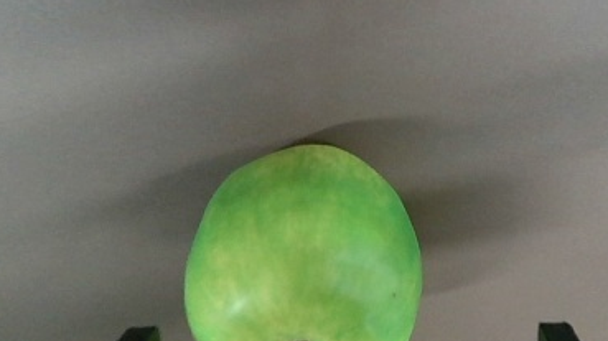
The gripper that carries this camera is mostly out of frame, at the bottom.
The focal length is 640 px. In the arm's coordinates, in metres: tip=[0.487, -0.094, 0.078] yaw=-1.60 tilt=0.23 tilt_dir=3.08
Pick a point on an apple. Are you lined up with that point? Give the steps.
Apple: at (302, 275)
Going straight down, the gripper lands at: (355, 277)
Gap right in the image ≈ -0.016 m
Gap up in the image ≈ 0.003 m
Image right, in the arm's axes = (cos(yaw), sin(yaw)) = (cos(-1.60), sin(-1.60)) = (-0.029, -1.000)
Image up, in the arm's axes = (-sin(yaw), cos(yaw)) = (1.000, -0.029)
Move = gap right × image right + gap up × image up = -0.016 × (-0.029, -1.000) + 0.003 × (1.000, -0.029) = (0.003, 0.016) m
New position = tip + move = (0.487, -0.094) + (0.003, 0.016) = (0.490, -0.078) m
Distance to move = √(0.003² + 0.016²) = 0.016 m
Lined up (within 0.02 m)? 0.016 < 0.02, so yes
